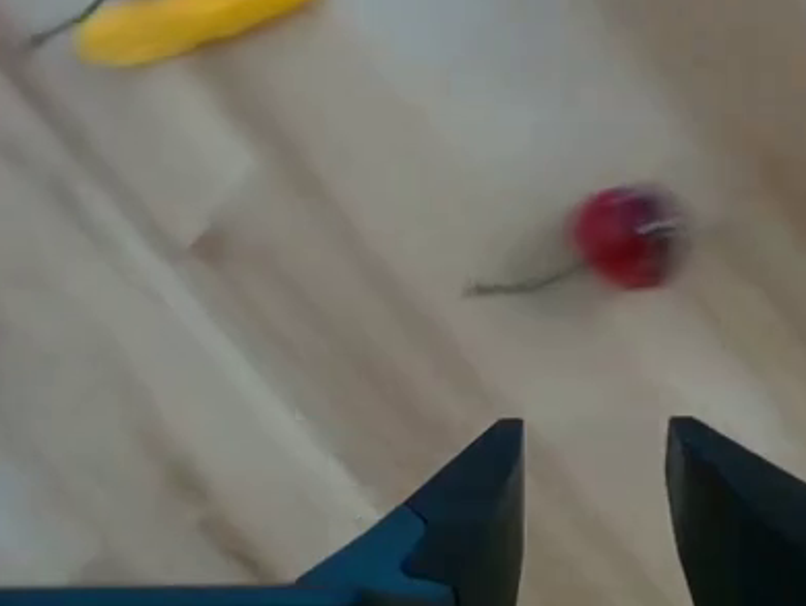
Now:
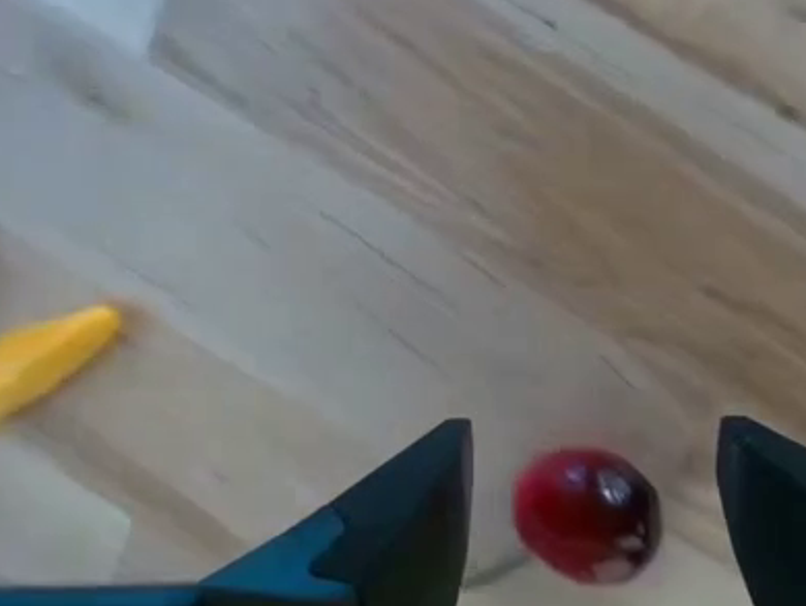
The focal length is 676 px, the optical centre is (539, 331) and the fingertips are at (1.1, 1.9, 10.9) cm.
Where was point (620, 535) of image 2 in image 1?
[645, 259]
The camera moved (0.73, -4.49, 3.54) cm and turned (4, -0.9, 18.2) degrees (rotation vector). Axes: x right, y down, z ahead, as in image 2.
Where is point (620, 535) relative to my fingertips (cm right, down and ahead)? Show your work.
In image 1: (645, 259)
Lens distortion: small
With the camera's turn undone = (645, 259) rotated by (-4, 0.9, -18.2) degrees = (635, 275)
Disparity in y = 275 - 535 = -260 px
Pixels from centre = 275 - 331 = -56 px
Depth = (focal length · move down - pixels from centre · move ahead) / disparity = (676 · (-4.49) - (-56) · 3.54) / (-260) = (-3035.24 - (-198.24)) / (-260) = -2837 / (-260) = 10.9 cm
Right of the camera = (x - centre x) · depth / focal length = (620 - 539) · 10.9 / 676 = 1.3 cm
Down from the camera = (y - centre y) · depth / focal length = (535 - 331) · 10.9 / 676 = 3.3 cm
Offset = (right, down, depth) - fingertips = (1.3, 3.3, 10.9) - (1.1, 1.9, 10.9) = (0.2, 1.4, 0.0) cm
Would closing now pinch that exact spot? maybe
